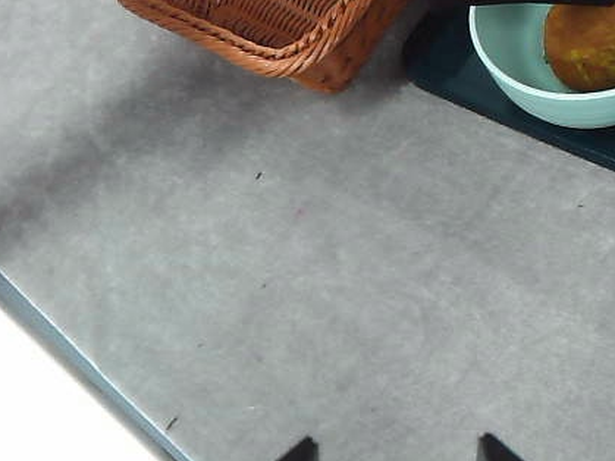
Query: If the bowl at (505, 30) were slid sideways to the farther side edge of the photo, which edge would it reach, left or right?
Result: Left.
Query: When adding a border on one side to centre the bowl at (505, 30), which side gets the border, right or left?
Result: Right.
